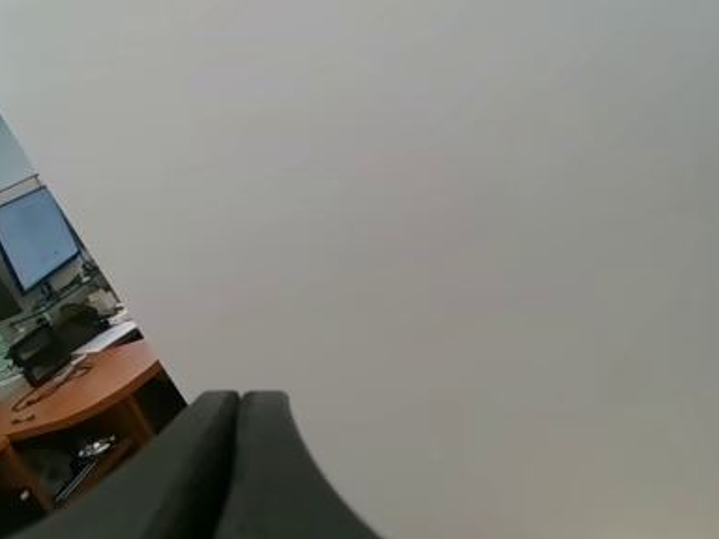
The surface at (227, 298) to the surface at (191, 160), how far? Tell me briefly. approx 4.4in
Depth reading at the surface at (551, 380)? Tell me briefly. Roughly 19.5in.
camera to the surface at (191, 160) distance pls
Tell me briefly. The depth is 19.9in.
